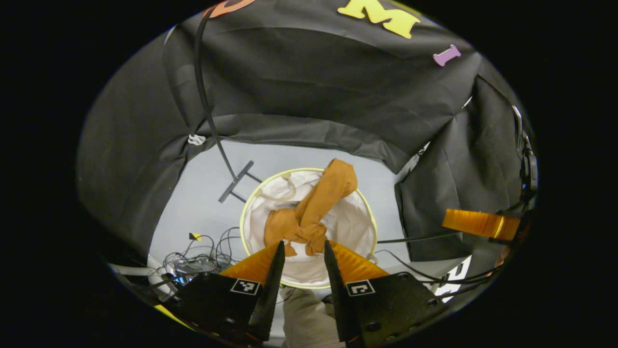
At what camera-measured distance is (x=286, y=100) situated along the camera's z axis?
0.672 m

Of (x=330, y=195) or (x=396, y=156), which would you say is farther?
(x=396, y=156)

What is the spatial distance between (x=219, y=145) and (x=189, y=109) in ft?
1.444

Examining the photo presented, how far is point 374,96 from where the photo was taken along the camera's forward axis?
24.99 inches

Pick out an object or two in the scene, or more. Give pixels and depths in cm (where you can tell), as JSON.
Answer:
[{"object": "laundry hamper", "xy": [245, 217], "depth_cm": 36.6}, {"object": "clothes rack", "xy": [235, 177], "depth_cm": 75.6}, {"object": "grey floor", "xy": [203, 194], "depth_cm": 72.3}, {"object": "brown garment", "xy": [309, 215]}]

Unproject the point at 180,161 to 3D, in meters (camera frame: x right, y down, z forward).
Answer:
(-0.808, -0.112, 0.723)

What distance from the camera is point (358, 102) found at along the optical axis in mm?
678

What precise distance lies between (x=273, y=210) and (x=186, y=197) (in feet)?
1.951

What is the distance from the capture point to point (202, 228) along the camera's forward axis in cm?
63.5

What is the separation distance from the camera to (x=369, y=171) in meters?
1.068

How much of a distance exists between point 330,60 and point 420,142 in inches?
31.28

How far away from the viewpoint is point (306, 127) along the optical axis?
0.875 meters

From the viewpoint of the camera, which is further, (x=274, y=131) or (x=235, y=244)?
(x=274, y=131)

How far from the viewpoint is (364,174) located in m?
1.043

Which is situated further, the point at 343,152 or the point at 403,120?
the point at 343,152

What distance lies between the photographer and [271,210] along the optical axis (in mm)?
536

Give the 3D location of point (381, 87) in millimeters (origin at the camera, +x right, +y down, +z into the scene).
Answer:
(349, -491, 569)

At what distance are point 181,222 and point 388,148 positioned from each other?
56.94 inches
